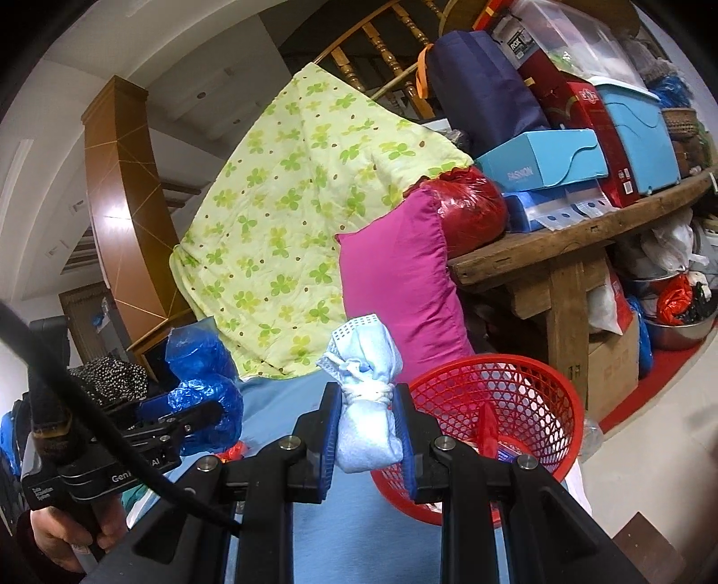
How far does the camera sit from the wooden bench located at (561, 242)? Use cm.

38.0 centimetres

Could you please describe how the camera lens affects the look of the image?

Wide-angle, fisheye-like distortion with dark corners.

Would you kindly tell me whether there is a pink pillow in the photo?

Yes, there is a bright pink pillow leaning near the middle of the scene.

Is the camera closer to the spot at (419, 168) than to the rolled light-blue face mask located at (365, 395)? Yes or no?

no

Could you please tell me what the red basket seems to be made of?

The red basket seems to be made of plastic.

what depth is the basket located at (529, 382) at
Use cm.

30.3 centimetres

